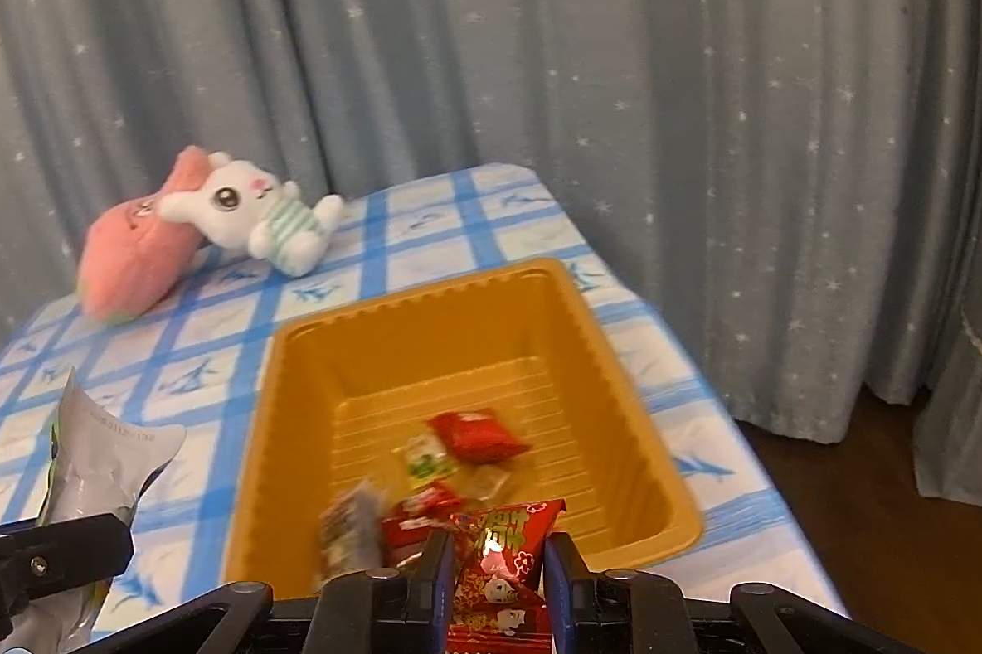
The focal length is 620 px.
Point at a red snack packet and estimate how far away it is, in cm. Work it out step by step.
Pixel: (474, 437)
Edges: (477, 410), (482, 464)
Apparent size = √((482 − 477)² + (464 − 410)²) = 54 px
Real size ≈ 3.2 cm
Distance = focal length × real size / apparent size = 620 × 3.2 / 54 = 36.7 cm
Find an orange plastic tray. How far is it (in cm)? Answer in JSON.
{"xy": [511, 339], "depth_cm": 45.0}
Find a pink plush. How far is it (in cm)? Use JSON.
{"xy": [133, 257], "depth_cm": 58.9}
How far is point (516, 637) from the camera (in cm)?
12.9
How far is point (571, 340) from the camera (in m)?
0.383
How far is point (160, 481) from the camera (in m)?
0.420
